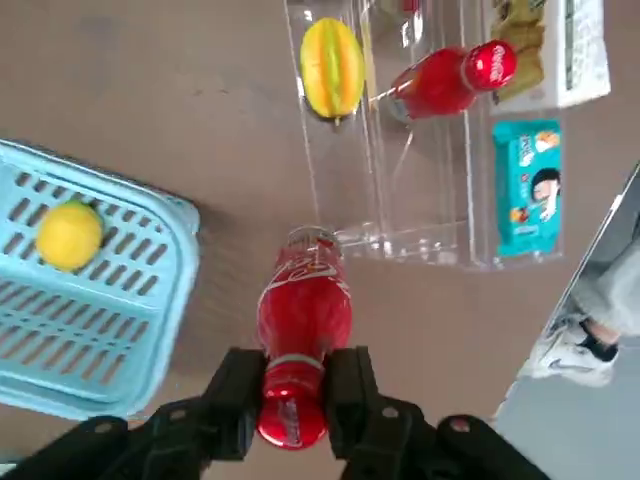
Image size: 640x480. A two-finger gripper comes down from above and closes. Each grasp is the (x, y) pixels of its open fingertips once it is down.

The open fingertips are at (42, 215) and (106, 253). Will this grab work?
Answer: No

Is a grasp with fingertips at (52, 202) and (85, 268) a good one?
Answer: Yes

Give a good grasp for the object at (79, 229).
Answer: [[47, 209], [96, 261]]

